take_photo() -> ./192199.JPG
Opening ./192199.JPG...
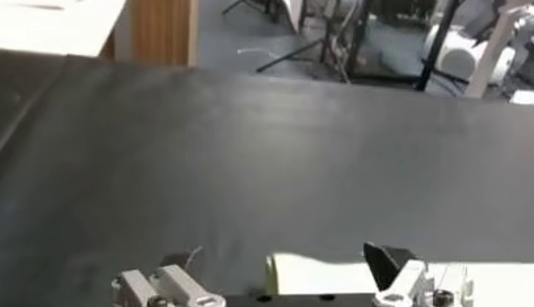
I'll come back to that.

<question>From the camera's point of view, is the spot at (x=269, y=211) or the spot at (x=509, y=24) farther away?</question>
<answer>spot at (x=509, y=24)</answer>
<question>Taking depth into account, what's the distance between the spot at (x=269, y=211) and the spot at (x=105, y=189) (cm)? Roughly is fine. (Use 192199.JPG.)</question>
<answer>13</answer>
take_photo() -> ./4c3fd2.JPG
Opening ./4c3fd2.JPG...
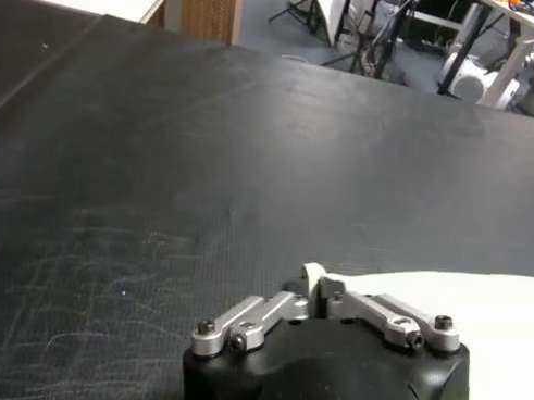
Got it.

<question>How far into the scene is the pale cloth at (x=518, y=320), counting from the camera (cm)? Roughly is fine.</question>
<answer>23</answer>
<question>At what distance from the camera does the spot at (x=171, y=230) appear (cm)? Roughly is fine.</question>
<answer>24</answer>
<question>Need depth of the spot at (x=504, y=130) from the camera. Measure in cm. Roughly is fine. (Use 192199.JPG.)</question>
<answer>56</answer>
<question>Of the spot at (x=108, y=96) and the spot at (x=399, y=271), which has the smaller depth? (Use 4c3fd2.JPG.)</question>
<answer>spot at (x=399, y=271)</answer>
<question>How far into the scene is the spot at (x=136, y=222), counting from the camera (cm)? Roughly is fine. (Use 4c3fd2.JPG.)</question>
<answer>24</answer>
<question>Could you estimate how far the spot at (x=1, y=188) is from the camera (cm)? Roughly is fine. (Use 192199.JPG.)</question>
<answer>33</answer>
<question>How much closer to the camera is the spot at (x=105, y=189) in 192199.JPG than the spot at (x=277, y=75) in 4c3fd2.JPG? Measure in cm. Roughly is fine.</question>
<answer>9</answer>
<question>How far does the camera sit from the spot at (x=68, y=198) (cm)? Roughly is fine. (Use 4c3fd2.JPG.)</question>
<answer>24</answer>
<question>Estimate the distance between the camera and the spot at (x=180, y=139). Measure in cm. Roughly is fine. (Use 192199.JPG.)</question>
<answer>42</answer>
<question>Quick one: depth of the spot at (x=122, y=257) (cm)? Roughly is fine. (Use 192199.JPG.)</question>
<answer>30</answer>
